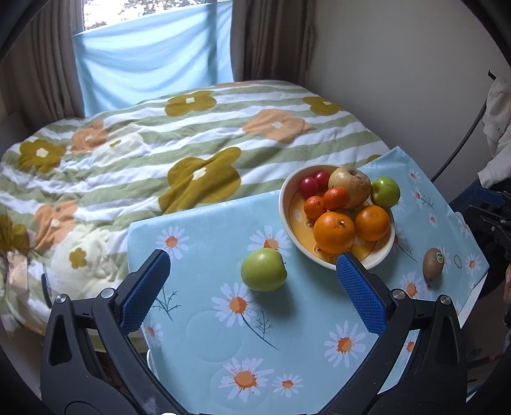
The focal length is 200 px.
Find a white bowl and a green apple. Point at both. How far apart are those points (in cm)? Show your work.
White bowl: at (384, 245), depth ≈ 24.9 cm
Green apple: at (263, 270), depth ≈ 20.5 cm
Difference across the image ≈ 19.0 cm
Depth difference = 24.9 - 20.5 = 4.4 cm
Straight-line distance = √(difference across the image² + depth difference²) = √(19.0² + 4.4²) = 19.5 cm
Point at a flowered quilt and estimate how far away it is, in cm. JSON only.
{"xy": [219, 143], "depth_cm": 70.8}
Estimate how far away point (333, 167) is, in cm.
34.0
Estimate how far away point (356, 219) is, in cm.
27.5
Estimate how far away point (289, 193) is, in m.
0.31
